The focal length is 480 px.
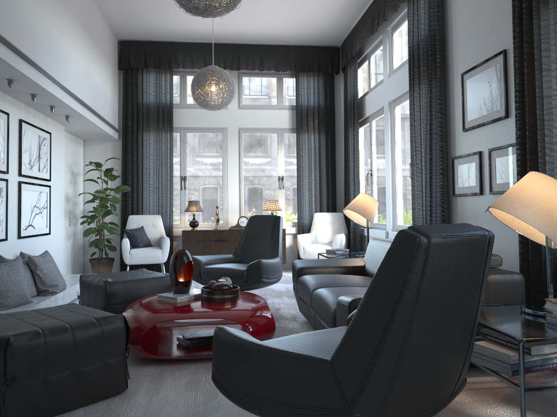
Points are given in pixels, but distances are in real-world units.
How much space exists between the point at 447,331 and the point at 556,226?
0.90m

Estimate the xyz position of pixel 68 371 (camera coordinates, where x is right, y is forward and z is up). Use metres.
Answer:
(-0.91, 2.09, -0.79)

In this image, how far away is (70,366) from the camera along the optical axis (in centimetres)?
210

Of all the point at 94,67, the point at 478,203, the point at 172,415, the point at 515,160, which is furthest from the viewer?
the point at 94,67

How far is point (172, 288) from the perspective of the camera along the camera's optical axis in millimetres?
3098

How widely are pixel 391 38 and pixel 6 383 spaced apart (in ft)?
16.2

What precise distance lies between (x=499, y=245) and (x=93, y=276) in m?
3.01

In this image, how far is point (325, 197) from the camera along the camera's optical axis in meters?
7.05

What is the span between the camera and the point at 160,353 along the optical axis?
2884 millimetres

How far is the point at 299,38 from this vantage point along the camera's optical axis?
6.87 metres

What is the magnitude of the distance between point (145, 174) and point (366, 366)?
19.3 ft

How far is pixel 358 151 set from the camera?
6374 mm

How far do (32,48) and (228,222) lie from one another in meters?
3.85

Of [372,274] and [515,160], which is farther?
[372,274]

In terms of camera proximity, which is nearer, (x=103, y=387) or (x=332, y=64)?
(x=103, y=387)

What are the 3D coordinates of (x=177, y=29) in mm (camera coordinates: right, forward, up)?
(-1349, 6446, 2146)

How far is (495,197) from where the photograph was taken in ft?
11.1

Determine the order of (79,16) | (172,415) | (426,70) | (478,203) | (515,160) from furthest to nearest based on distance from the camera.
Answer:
(79,16) > (426,70) > (478,203) > (515,160) > (172,415)

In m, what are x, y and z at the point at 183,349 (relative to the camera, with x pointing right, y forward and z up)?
(-0.59, 2.96, -0.99)

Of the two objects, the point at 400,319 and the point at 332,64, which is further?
the point at 332,64

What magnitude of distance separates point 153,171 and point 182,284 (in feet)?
13.0

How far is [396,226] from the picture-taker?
5374 millimetres

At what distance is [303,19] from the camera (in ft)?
20.3
